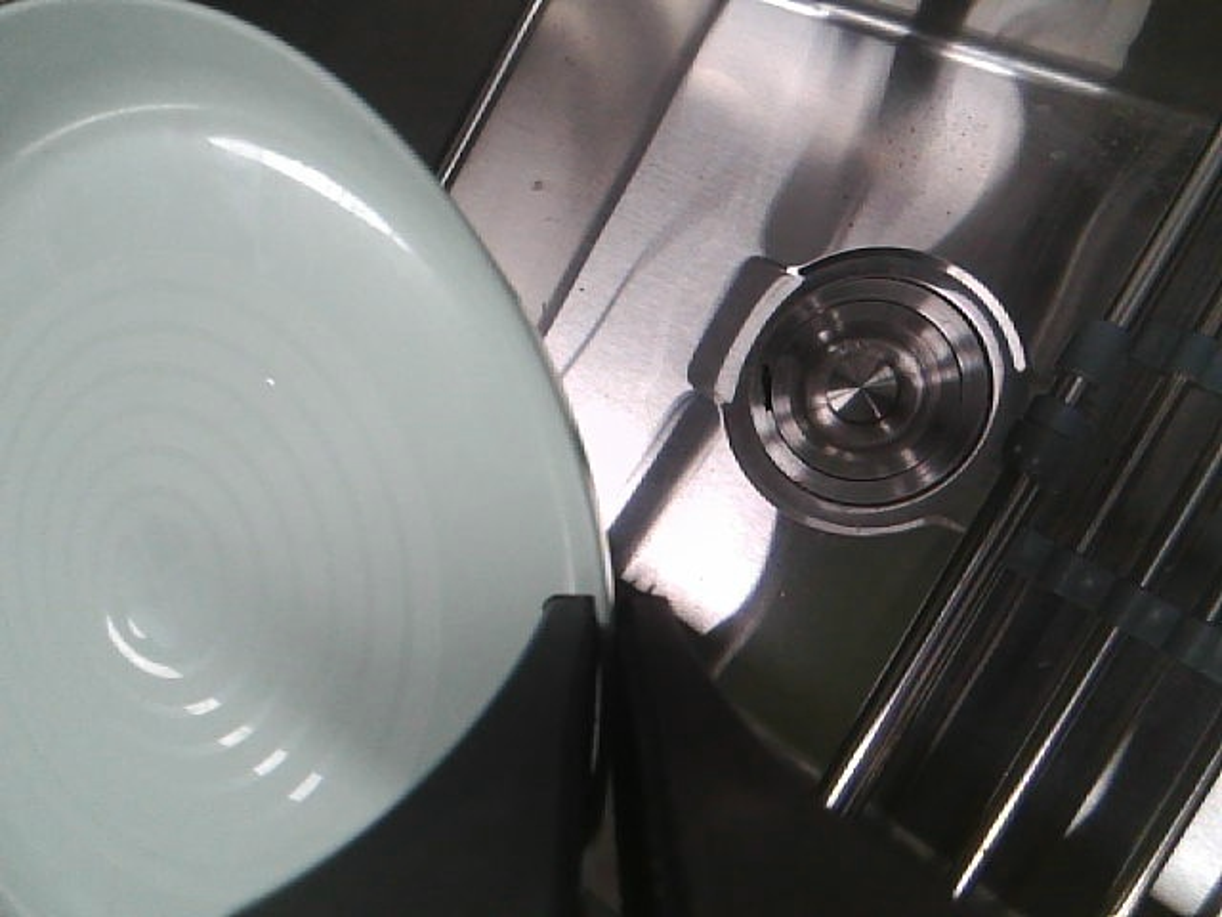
Query: If the robot kept only the left half of the image, would the drain still be visible?
Result: no
Query: To get the drain out of the picture by the shortest sideways route, do I slide it right or left?
Result: right
Query: If every pixel's x were replaced by width minus x, which side would the plate at [294, 495] land on, left or right?
Result: right
